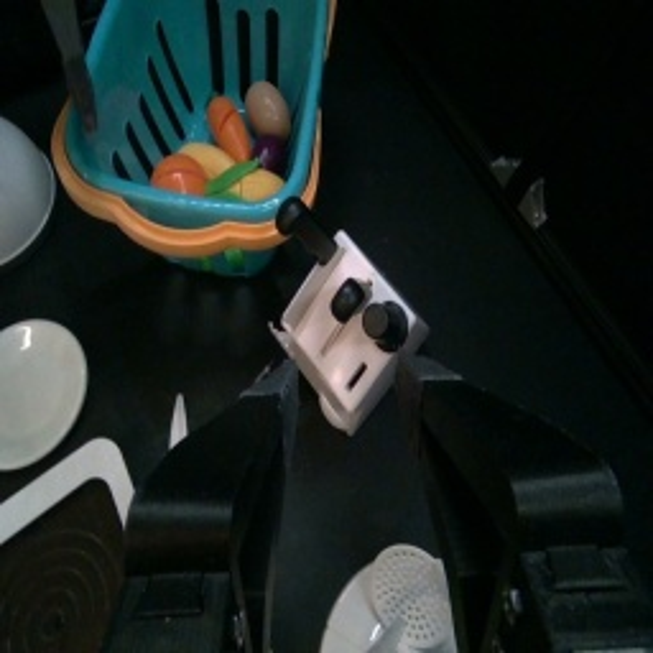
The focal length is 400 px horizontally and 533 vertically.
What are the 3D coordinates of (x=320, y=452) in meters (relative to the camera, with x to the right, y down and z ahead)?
(-0.005, 0.085, 0.363)

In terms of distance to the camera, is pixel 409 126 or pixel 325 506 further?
pixel 409 126

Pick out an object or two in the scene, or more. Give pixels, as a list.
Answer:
- teal basket (192, 131)

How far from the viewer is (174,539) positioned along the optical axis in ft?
0.230

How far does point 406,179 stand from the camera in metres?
0.471

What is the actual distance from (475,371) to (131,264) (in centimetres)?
36.7

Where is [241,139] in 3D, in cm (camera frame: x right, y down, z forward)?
(-8.8, -14.7, 41.5)

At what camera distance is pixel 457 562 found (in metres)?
0.102

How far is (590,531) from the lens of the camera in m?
0.070

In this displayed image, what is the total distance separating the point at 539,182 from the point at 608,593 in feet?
1.381

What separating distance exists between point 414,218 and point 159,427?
31.2 centimetres

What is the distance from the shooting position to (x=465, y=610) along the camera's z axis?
0.099m

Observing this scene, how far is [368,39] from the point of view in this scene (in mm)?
566

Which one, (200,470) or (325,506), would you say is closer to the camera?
(200,470)

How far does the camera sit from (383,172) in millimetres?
474

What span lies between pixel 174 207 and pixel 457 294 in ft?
0.921

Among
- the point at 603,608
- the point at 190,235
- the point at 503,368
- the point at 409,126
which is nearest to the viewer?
the point at 603,608

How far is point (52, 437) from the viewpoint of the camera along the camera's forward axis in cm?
36.0
